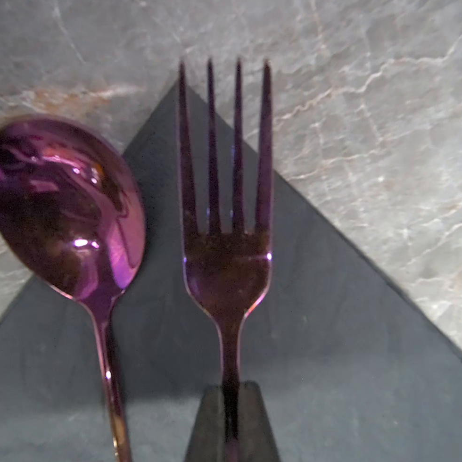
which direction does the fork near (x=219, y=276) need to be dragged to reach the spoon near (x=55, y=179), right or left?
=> left
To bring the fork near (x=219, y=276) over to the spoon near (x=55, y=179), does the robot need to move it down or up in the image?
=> up
